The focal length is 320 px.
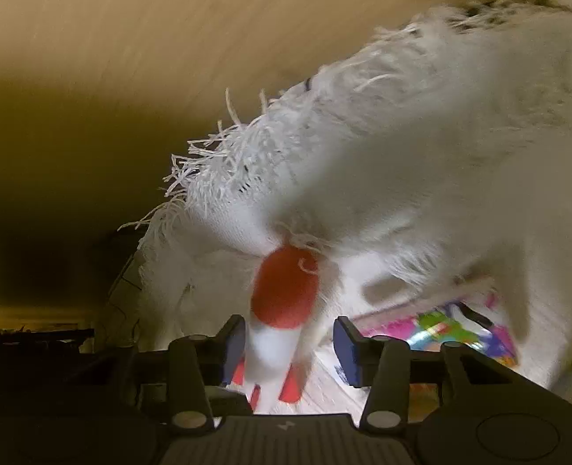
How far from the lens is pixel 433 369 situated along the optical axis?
75 millimetres

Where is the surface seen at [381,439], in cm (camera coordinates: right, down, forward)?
(1.7, 3.7, 4.9)

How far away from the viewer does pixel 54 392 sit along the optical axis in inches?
2.06

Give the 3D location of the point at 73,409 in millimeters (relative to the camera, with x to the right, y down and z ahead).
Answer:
(-43, 35, 49)

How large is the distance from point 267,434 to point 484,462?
39 millimetres

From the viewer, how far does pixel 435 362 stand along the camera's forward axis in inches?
2.99

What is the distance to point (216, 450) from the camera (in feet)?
0.148

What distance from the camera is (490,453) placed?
40mm

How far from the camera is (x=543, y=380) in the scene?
10.1cm

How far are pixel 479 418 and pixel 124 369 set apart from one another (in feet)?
0.263

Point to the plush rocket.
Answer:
(278, 323)

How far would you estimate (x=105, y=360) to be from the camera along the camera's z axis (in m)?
0.071

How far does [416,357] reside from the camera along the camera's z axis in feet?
0.263

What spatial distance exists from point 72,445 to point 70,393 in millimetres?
15
